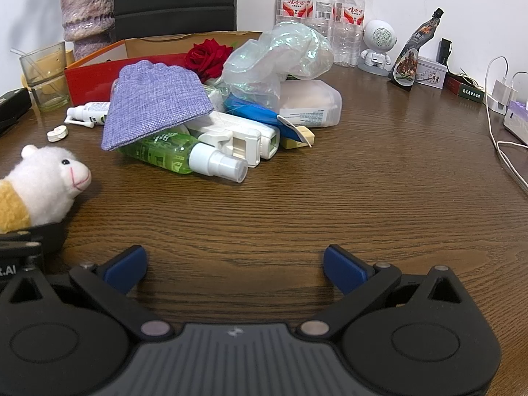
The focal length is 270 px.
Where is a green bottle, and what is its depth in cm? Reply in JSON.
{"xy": [173, 151], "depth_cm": 20.2}
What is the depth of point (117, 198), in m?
0.20
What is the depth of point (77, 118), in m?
0.30
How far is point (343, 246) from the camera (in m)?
0.16
